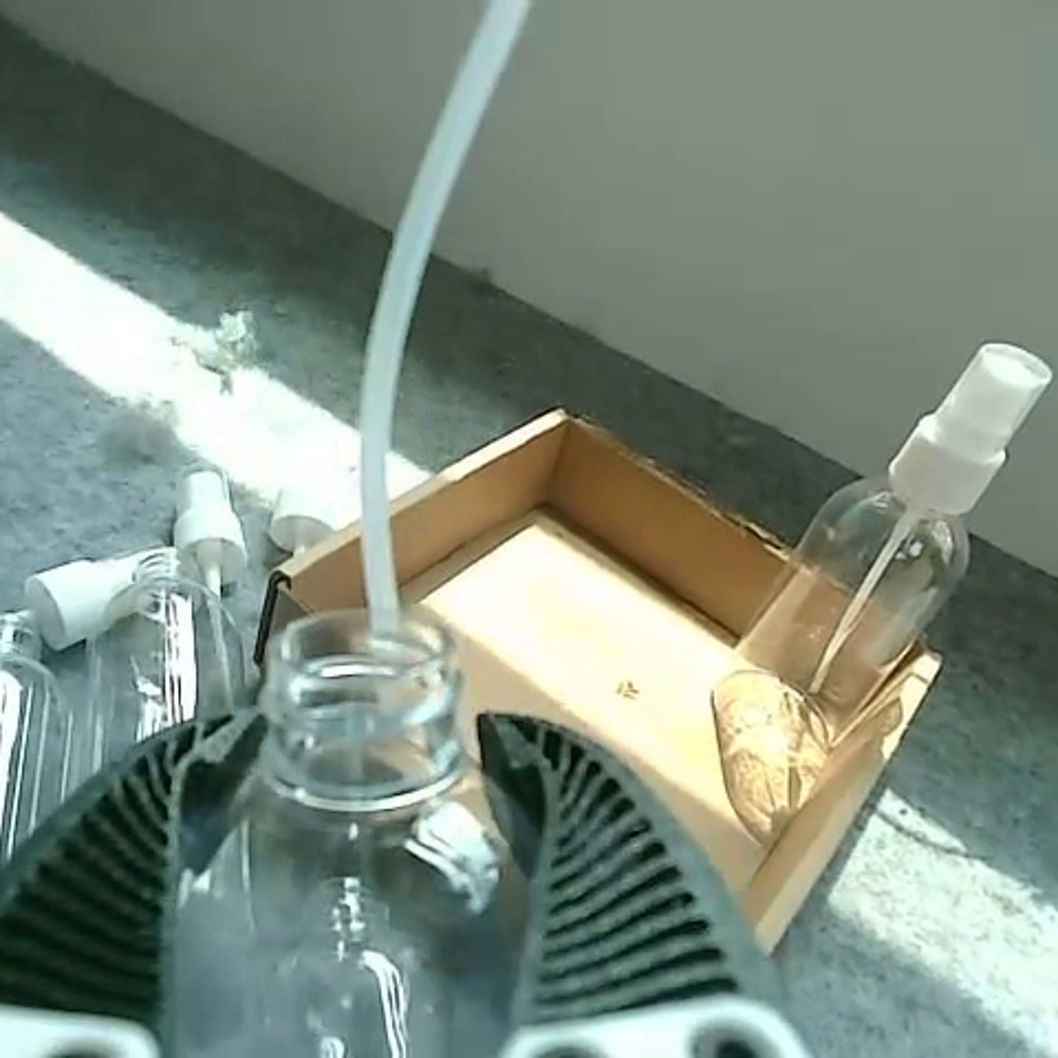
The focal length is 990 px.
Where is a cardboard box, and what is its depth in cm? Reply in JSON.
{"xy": [596, 589], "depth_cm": 35.9}
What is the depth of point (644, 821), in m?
0.09
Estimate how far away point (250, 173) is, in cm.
56.0
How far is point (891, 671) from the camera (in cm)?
29.7
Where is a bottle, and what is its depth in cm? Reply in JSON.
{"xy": [880, 560], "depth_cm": 27.4}
